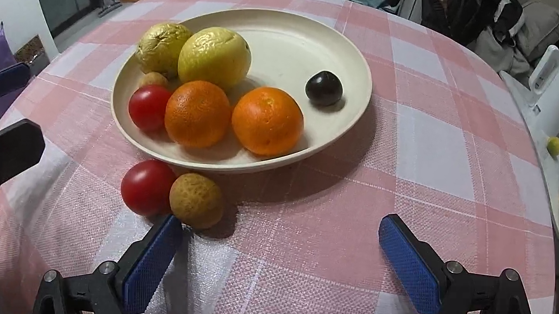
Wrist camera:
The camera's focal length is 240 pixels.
estimated width of the dark plum at pixel (x=323, y=87): 1.0 inches
the cream plate at pixel (x=347, y=53) to the dark plum at pixel (x=323, y=87) straight line: 2.3 inches
nearest to cam (the worktop at pixel (x=444, y=154)|the brown longan at pixel (x=197, y=200)): The brown longan
